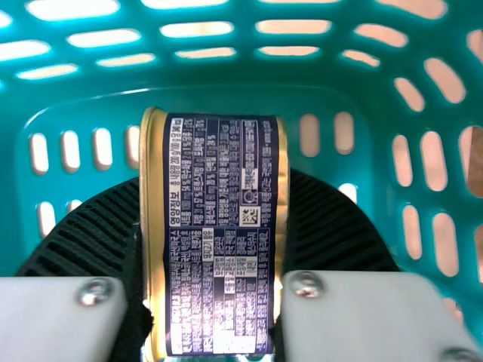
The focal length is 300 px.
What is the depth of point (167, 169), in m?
0.096
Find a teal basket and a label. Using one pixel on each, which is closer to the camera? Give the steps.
Teal basket: pixel (393, 101), depth: about 14.6 cm
Label: pixel (220, 158), depth: about 9.8 cm
Depths: 9.8 < 14.6
Closer to the camera: label
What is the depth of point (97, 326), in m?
0.058
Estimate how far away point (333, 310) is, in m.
0.062
